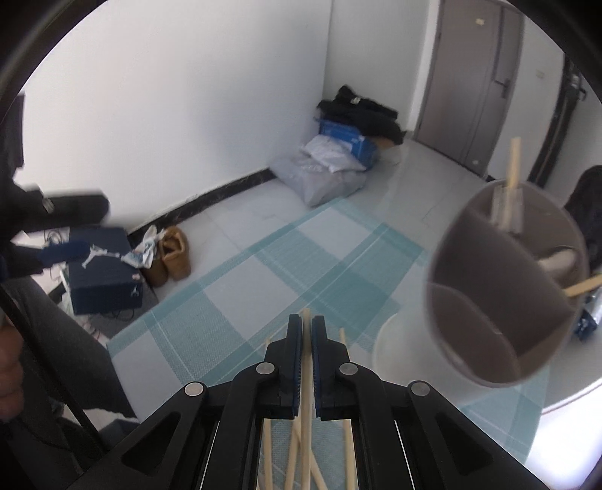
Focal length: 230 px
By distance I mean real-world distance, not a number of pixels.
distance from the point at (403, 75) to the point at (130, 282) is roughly 226.7 cm
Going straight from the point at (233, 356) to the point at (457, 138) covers 248.8 cm.
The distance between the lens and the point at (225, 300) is 21.2 cm.
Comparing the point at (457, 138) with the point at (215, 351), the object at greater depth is the point at (457, 138).
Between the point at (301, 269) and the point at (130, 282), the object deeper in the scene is the point at (130, 282).
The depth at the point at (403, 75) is 136.3 cm.
